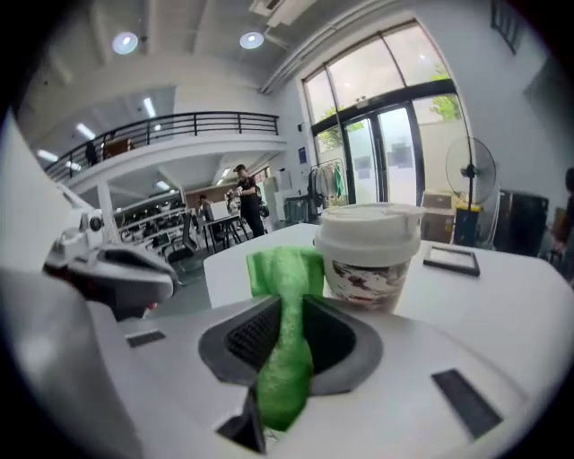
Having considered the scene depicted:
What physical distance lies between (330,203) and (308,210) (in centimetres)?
70.0

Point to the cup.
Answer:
(369, 256)

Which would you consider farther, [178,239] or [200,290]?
[178,239]

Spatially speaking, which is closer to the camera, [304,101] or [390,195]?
[390,195]

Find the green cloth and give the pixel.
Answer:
(282, 269)

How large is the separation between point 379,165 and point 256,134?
3.702 metres

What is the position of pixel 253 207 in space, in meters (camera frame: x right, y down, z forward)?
(-0.795, -0.414, 2.681)

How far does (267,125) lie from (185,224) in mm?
4125

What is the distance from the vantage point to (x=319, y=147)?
353.5 cm

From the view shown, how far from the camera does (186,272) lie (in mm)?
1993

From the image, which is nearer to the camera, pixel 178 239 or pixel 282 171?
pixel 178 239

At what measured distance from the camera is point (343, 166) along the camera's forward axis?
3081mm

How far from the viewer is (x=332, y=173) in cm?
300.3

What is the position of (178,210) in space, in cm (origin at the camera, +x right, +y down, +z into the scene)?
(-277.9, -43.2, 273.4)

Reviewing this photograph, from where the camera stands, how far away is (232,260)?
50.2 centimetres

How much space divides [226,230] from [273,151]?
3401 millimetres

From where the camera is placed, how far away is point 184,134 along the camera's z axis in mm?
2586

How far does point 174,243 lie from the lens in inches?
69.52

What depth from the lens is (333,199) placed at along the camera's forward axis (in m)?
3.834
